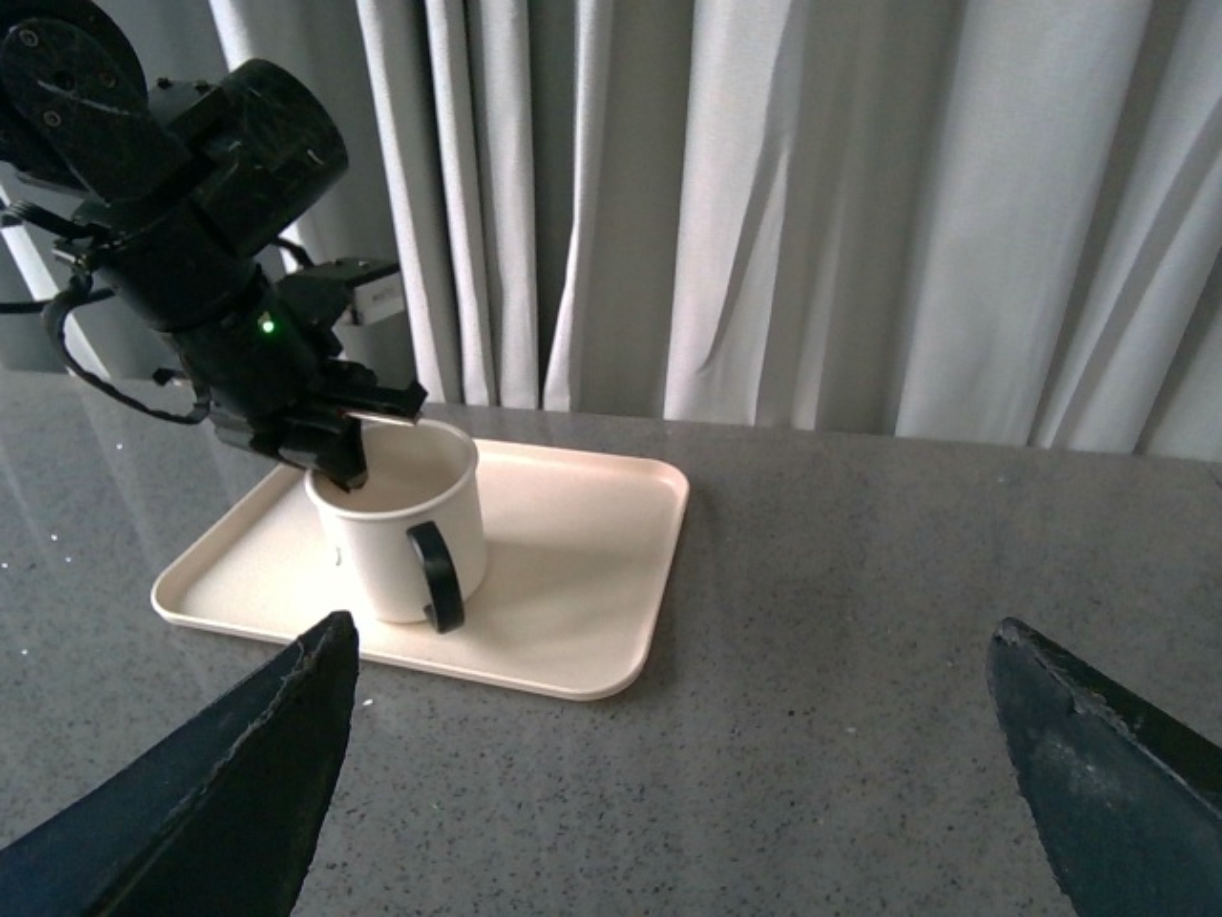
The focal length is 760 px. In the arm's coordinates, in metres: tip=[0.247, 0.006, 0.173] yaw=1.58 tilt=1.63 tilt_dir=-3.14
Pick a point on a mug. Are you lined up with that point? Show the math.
Mug: at (405, 533)
Spot straight below the gripper: below the image
Gap right in the image ≈ -0.115 m
Gap up in the image ≈ 0.247 m
Image right, in the arm's axes = (cos(yaw), sin(yaw)) = (cos(1.58), sin(1.58)) = (-0.009, 1.000)
Image up, in the arm's axes = (-sin(yaw), cos(yaw)) = (-1.000, -0.009)
Move = gap right × image right + gap up × image up = -0.115 × (-0.009, 1.000) + 0.247 × (-1.000, -0.009) = (-0.246, -0.117) m
Target = tip + move = (0.247, 0.006) + (-0.246, -0.117) = (0.001, -0.111) m
Distance to move = √((-0.246)² + (-0.117)²) = 0.272 m
Lined up (within 0.02 m)? 0.272 ≥ 0.02, so no
